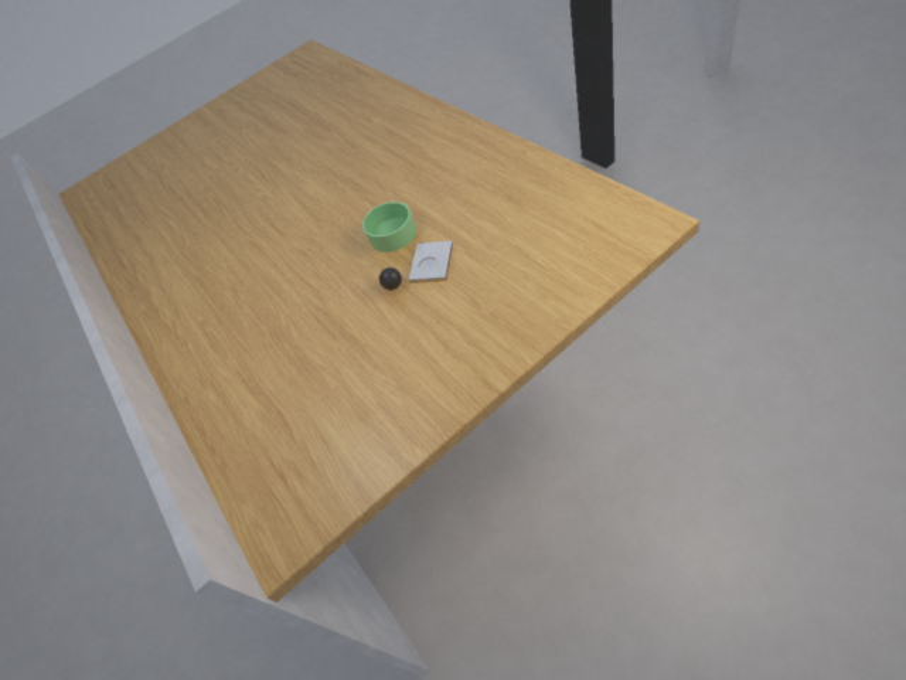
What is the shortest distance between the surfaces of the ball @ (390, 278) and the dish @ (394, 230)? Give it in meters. approx. 0.073 m
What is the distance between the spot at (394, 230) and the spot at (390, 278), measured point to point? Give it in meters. approx. 0.169 m
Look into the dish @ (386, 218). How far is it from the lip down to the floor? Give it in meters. approx. 0.039 m
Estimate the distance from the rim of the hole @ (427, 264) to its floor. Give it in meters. approx. 0.005 m
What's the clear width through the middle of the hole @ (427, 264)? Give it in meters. approx. 0.036 m
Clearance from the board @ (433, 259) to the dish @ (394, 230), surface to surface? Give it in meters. approx. 0.027 m
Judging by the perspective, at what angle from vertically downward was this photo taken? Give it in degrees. approx. 39 deg
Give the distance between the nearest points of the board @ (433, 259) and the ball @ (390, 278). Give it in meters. approx. 0.012 m
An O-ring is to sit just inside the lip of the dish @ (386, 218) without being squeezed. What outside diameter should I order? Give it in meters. approx. 0.092 m
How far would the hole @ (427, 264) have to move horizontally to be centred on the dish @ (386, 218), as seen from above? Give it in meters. approx. 0.138 m
